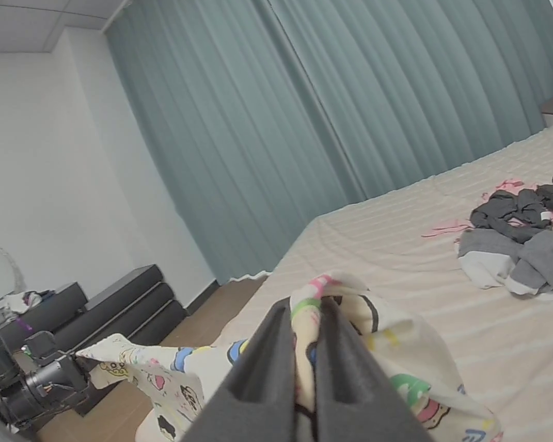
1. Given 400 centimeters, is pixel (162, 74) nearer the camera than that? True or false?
true
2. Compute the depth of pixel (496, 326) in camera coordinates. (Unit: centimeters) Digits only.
41.9
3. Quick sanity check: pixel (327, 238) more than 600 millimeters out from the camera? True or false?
true
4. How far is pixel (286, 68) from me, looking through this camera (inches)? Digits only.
62.3
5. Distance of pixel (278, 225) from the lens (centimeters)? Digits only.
213.0
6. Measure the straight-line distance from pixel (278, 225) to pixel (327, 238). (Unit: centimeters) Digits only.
82.5
